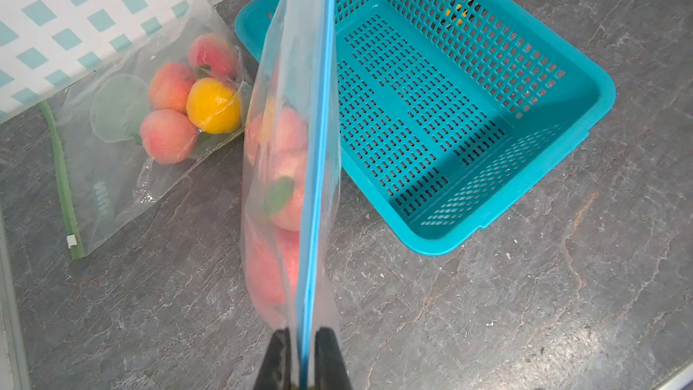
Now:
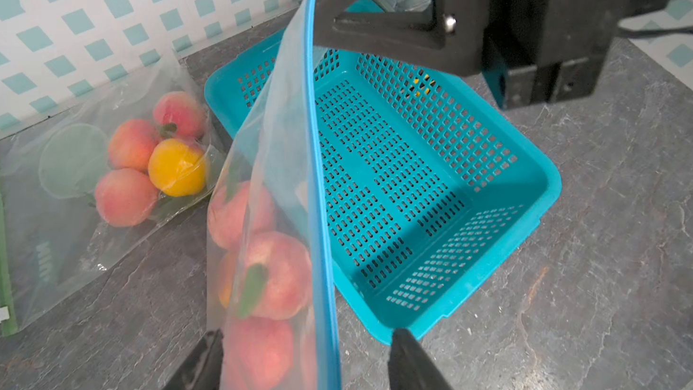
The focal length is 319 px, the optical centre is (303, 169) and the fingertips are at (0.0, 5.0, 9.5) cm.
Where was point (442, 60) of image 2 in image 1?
out of view
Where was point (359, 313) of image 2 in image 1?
[391, 229]
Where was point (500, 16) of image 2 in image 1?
out of view
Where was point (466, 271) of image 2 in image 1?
[502, 187]
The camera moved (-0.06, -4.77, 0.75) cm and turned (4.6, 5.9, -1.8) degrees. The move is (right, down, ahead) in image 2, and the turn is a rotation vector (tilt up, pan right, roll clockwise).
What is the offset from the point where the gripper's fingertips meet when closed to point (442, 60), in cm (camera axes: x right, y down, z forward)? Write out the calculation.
Same point in image 1: out of view, so can't triangulate
Depth by eye ≈ 14.5 cm
Right of the camera ≈ 6.3 cm
Down from the camera ≈ -4.6 cm
From the fingertips = (right, down, depth) − fingertips = (6.3, -4.6, 14.5) − (0.0, 5.0, 9.5) = (6.3, -9.6, 5.0) cm
Is that point where the fingertips would close? no
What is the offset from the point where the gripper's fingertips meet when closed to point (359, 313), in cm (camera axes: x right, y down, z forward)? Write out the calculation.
Same point in image 1: (391, 229)
Lens distortion: small
Without the rotation = (391, 229) rotated by (-4.6, -5.9, 1.8) degrees = (355, 257)
Parallax in y = 257 − 313 = -56 px
Pixels from centre = 257 − 169 = 88 px
Depth = (focal length × move down − pixels from centre × move ahead) ÷ parallax = (319 × (-4.77) − 88 × 0.75) ÷ (-56) = (-1521.63 − 66) ÷ (-56) = -1587.63 ÷ (-56) = 28.4 cm
Right of the camera ≈ 4.9 cm
Down from the camera ≈ 12.0 cm
From the fingertips = (right, down, depth) − fingertips = (4.9, 12.0, 28.4) − (0.0, 5.0, 9.5) = (4.9, 7.0, 18.9) cm
Is that point where the fingertips would close? no
